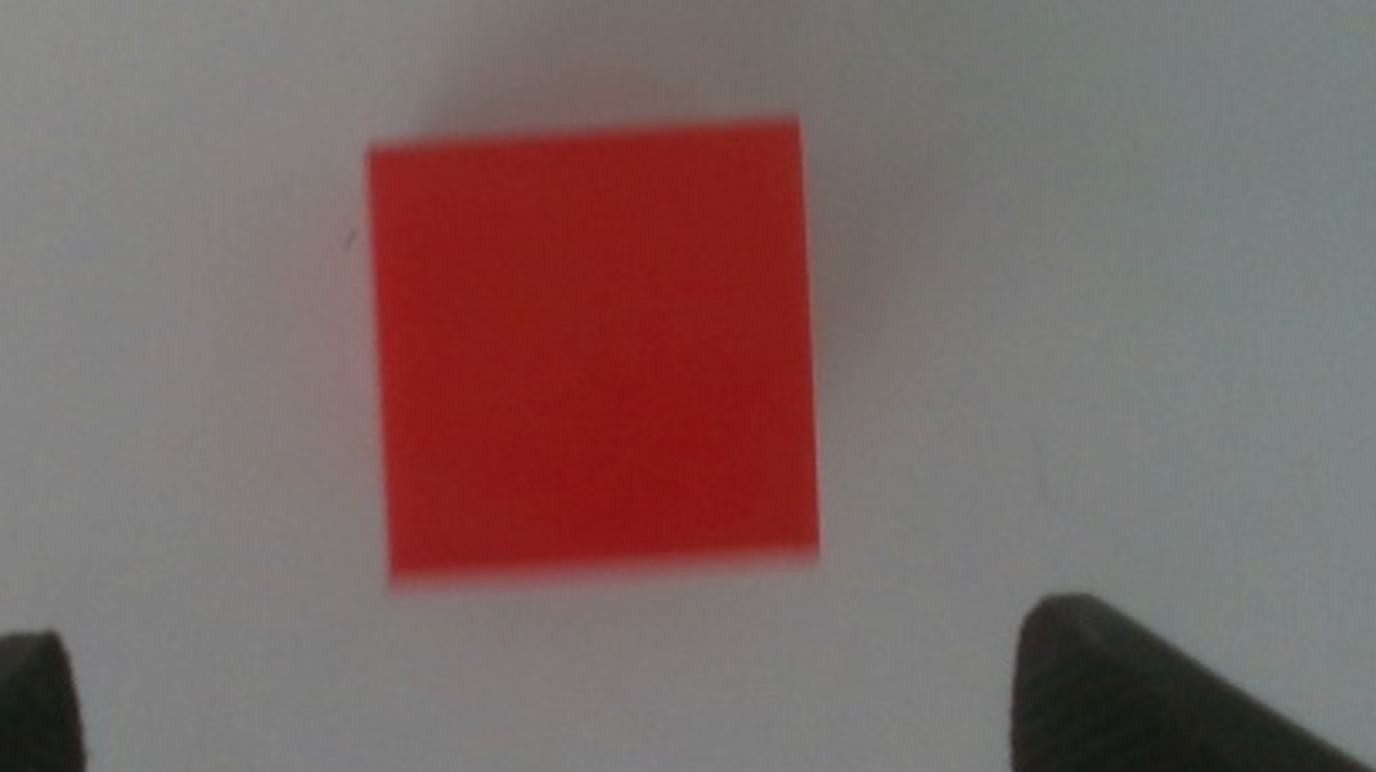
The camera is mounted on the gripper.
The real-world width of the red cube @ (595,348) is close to 4.9 centimetres.
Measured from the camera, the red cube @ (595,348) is 17.0 centimetres away.
